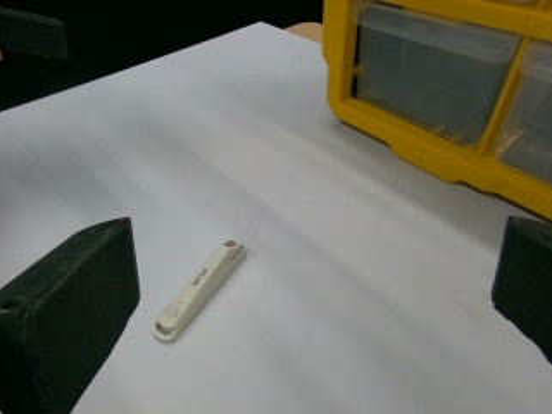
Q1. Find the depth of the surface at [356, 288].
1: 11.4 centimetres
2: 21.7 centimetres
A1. 2: 21.7 centimetres

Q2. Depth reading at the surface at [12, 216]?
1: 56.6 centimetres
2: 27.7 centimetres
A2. 2: 27.7 centimetres

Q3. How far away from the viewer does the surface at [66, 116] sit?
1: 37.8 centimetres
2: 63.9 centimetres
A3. 1: 37.8 centimetres

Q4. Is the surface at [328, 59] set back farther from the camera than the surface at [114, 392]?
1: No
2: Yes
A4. 2: Yes

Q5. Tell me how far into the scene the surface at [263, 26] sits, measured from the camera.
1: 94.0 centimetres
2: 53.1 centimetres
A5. 2: 53.1 centimetres

